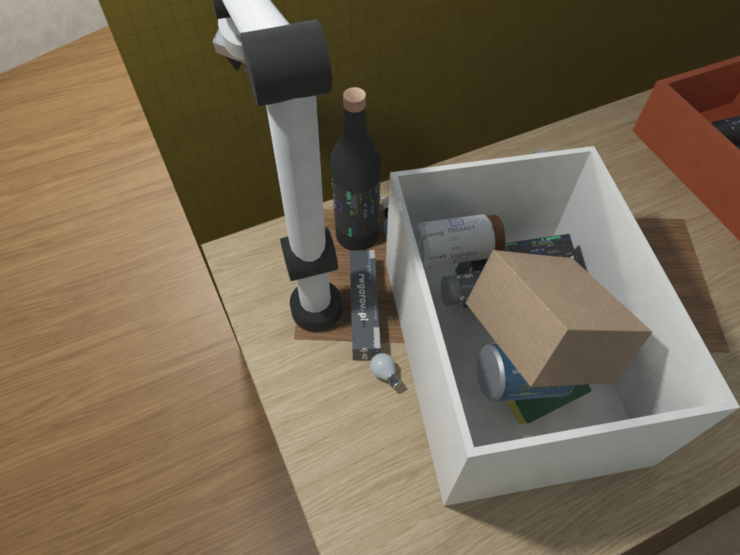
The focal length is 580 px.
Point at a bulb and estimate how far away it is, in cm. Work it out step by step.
Position in the image: (385, 369)
Endpoints: (378, 354), (388, 383)
Size in the image = sqrt((388 - 378)^2 + (383 - 354)^2) = 31 px
Actual size: about 4.5 cm
Distance = focal length * actual size / size in the image = 580 * 4.5 / 31 = 84.2 cm
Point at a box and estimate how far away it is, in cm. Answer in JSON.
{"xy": [364, 305], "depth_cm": 89.7}
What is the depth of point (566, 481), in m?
0.781
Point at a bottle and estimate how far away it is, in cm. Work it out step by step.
Position in the image: (355, 178)
Endpoints: (331, 169), (380, 169)
Size in the image = 380 - 331 = 49 px
Actual size: about 7.3 cm
Distance = focal length * actual size / size in the image = 580 * 7.3 / 49 = 86.4 cm
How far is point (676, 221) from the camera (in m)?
1.041
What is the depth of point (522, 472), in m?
0.690
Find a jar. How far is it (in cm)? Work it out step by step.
Position in the image: (459, 239)
Endpoints: (457, 218), (463, 261)
Size in the image = sqrt((463 - 457)^2 + (261 - 218)^2) = 43 px
Actual size: about 6.0 cm
Distance = focal length * actual size / size in the image = 580 * 6.0 / 43 = 80.9 cm
